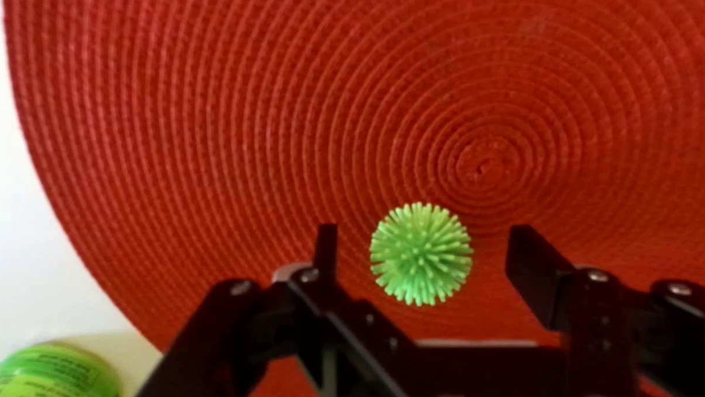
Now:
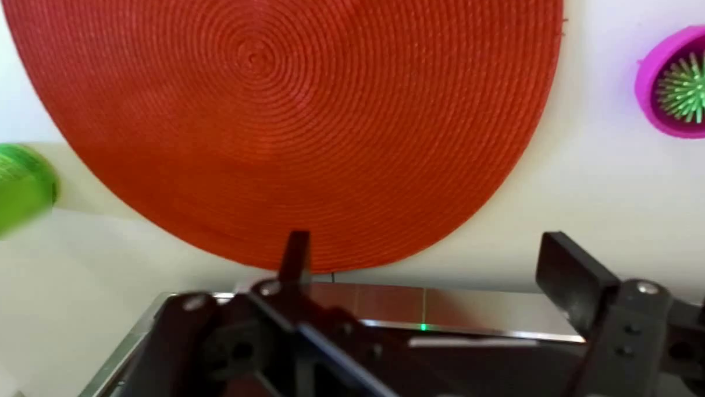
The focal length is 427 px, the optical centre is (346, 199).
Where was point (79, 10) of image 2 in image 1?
[169, 130]
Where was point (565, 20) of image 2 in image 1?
out of view
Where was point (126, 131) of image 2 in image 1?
hidden
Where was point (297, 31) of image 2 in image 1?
[573, 114]
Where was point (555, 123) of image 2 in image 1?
out of view
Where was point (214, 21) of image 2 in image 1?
[419, 116]
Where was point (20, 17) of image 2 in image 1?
[59, 154]
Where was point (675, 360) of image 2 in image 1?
on the gripper
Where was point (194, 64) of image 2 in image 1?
[373, 189]
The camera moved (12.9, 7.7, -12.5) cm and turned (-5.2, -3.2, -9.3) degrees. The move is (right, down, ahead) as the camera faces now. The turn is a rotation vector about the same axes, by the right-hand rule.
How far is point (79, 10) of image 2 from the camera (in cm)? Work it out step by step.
Match in image 1: (169, 130)
Lens distortion: small
Corrected for the turn = (169, 130) rotated by (5.2, 3.2, 9.3) degrees = (209, 65)
Parallax in x = 209 − 79 = 130 px
Pixels from centre = 209 − 346 = -137 px
Depth = (focal length × move right − pixels from centre × move ahead) ÷ parallax = (427 × 12.9 − (-137) × (-12.5)) ÷ 130 = (5508.3 − 1712.5) ÷ 130 = 3795.8 ÷ 130 = 29.2 cm
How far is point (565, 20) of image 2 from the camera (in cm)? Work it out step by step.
Match in image 1: out of view, so can't triangulate
Depth ≈ 24.7 cm
